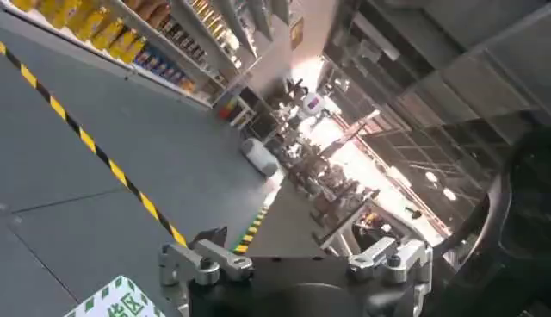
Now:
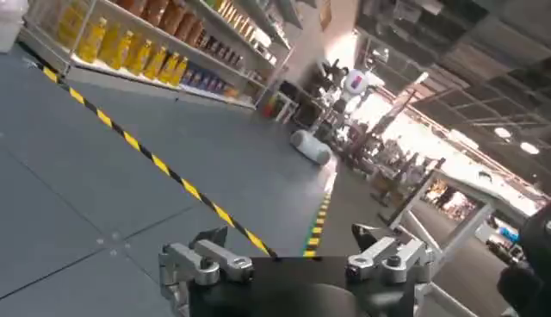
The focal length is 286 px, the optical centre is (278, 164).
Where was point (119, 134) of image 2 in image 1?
[43, 98]
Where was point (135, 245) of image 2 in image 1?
[28, 222]
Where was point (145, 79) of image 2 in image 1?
[92, 48]
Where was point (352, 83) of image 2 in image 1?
[309, 104]
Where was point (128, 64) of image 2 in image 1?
[74, 26]
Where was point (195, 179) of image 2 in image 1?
[124, 163]
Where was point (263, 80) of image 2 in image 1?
[225, 81]
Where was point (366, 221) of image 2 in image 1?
[300, 238]
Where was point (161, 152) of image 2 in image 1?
[91, 127]
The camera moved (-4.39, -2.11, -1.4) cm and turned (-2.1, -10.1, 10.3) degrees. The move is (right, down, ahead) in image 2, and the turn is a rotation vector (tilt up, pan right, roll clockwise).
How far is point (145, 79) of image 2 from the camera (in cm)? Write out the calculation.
In image 1: (92, 48)
Lens distortion: small
Corrected for the turn = (92, 48) rotated by (2.1, 10.1, -10.3) degrees = (139, 76)
Disparity in x = 139 − 145 = -6 px, too small to triangulate
Depth by eye ≈ 197.4 cm
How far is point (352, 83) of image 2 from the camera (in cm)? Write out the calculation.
In image 1: (309, 104)
Lens distortion: small
Corrected for the turn = (309, 104) rotated by (2.1, 10.1, -10.3) degrees = (349, 81)
Disparity in x = 349 − 352 = -3 px, too small to triangulate
Depth by eye ≈ 363.2 cm
